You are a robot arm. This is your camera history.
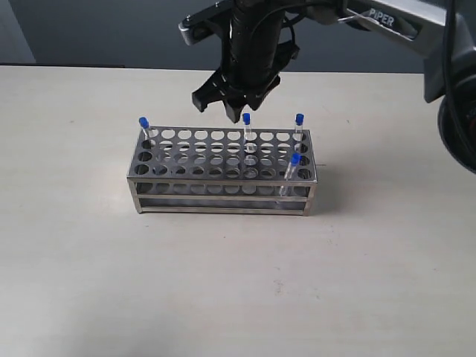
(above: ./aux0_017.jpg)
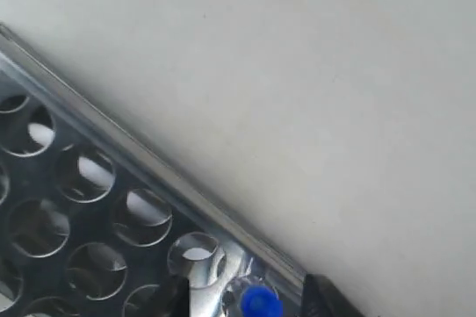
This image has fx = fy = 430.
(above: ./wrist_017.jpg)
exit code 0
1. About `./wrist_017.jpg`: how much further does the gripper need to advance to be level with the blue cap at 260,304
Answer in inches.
0.4 in
